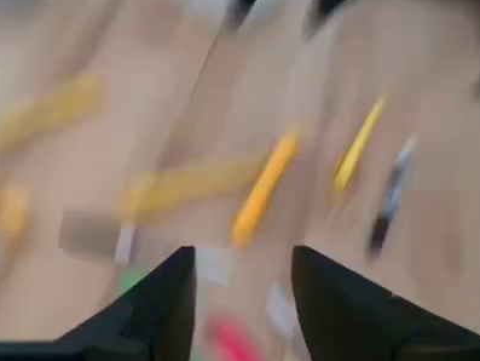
The yellow marker at pixel x=249, y=217: nearer than 15 centimetres to the end effector's fingertips? (yes/no)
Answer: No.
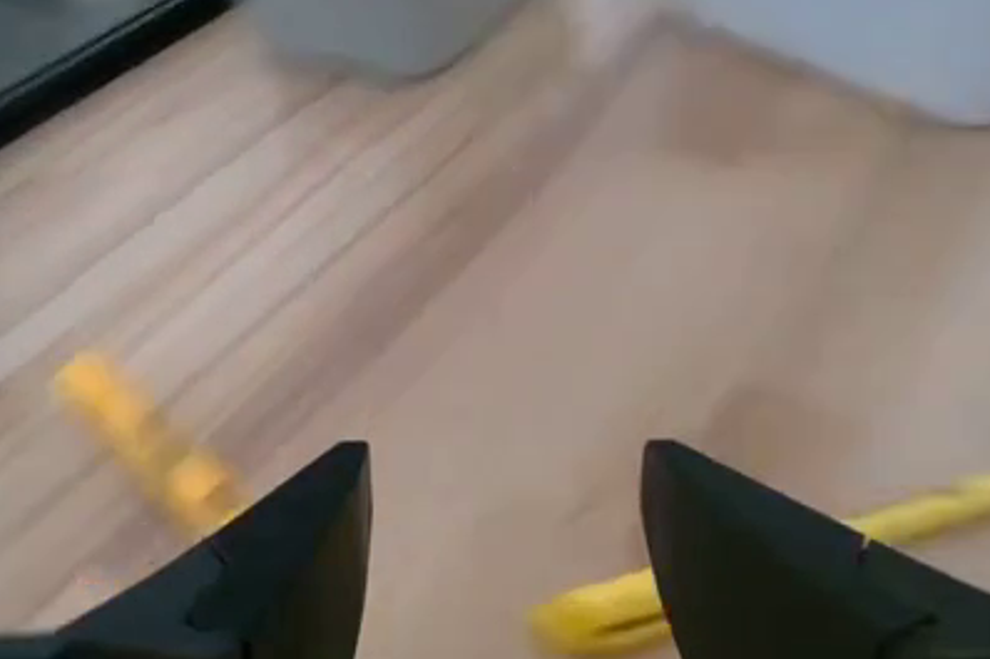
The yellow marker at pixel x=600, y=620: nearer than 8 centimetres to the end effector's fingertips? (yes/no)
Answer: No.
